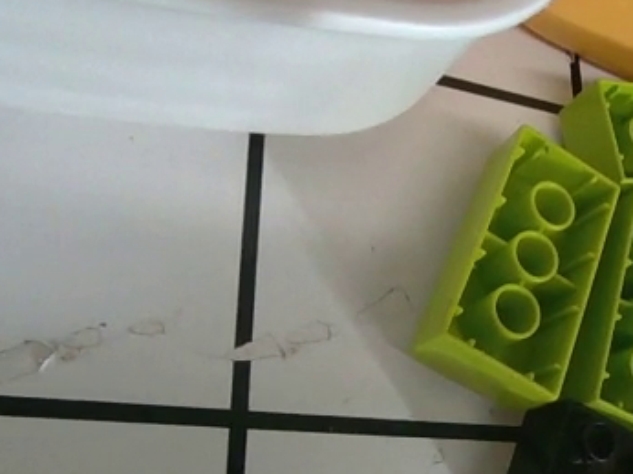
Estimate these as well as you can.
> I'd like the distance from the camera to the spot at pixel 97,171.
169 mm.
> How much distance separates the camera from the spot at pixel 249,6?
116 mm.
> Estimate depth: the spot at pixel 271,355.
164 mm.
